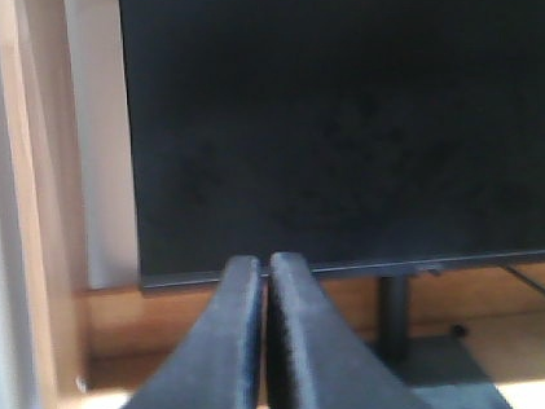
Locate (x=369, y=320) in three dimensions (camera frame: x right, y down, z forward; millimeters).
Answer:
(117, 139, 799)

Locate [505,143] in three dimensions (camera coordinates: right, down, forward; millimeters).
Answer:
(214, -57, 591)

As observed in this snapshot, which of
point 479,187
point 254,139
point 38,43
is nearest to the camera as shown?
point 38,43

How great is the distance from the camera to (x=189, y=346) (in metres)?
0.087

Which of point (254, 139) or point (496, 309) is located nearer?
point (254, 139)

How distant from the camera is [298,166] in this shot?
0.568m

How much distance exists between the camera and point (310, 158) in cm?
56.8

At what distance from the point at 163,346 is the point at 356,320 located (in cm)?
23.1

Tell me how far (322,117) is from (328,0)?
0.329ft

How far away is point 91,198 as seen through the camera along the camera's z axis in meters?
0.728

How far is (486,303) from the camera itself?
824 millimetres

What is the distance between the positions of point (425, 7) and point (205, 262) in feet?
0.973

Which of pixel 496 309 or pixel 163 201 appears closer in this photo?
pixel 163 201

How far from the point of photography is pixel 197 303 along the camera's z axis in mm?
769

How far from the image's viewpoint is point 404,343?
724mm

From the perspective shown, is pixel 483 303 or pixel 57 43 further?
pixel 483 303

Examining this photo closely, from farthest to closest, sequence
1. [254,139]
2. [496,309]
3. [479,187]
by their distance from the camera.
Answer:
1. [496,309]
2. [479,187]
3. [254,139]

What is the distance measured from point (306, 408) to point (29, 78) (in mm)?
445

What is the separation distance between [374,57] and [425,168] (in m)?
0.114

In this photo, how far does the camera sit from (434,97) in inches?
22.37

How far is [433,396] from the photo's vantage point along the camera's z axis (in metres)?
0.648

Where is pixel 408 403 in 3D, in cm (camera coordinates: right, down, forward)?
(1.5, 2.2, 7.5)

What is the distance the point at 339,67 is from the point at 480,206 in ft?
0.624
